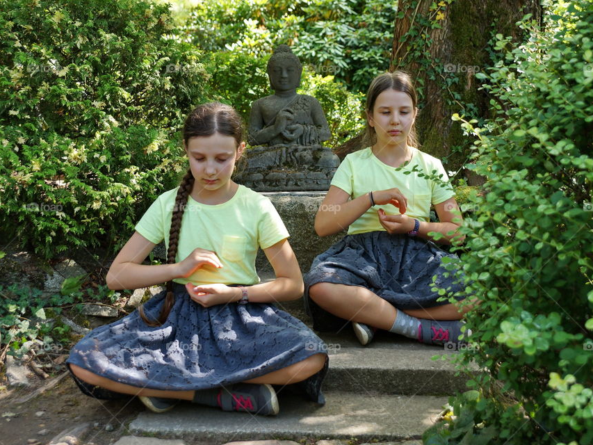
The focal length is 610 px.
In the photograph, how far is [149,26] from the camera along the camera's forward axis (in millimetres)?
4513

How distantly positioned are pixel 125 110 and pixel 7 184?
0.99 meters

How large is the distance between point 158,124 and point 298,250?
1.42 meters

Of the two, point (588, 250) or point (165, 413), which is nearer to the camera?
point (588, 250)

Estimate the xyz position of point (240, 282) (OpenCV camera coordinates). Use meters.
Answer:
(-0.27, 0.30, 3.00)

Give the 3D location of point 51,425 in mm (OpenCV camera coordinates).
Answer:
(-1133, 936, 2822)

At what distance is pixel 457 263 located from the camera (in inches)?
79.2

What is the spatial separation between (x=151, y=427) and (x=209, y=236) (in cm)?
93

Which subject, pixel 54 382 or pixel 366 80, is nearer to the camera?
pixel 54 382

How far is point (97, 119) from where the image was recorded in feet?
13.6

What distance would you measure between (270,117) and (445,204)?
2.76 meters

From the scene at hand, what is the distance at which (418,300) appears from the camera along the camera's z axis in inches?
129

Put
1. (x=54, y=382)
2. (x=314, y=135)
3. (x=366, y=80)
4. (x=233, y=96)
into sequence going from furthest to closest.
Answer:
(x=366, y=80)
(x=233, y=96)
(x=314, y=135)
(x=54, y=382)

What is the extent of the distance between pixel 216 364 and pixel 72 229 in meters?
1.68

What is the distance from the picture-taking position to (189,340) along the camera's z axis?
2845mm

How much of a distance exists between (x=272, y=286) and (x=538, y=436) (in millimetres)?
1395

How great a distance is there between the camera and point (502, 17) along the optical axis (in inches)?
231

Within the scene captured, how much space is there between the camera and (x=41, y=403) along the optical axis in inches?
121

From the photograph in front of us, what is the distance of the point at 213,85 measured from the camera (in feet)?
31.5

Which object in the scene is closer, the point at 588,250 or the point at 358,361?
the point at 588,250

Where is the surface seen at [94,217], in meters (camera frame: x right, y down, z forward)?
(-1.32, -0.03, 3.99)

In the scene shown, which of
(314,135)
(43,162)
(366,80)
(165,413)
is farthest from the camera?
(366,80)

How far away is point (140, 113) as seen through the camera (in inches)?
177
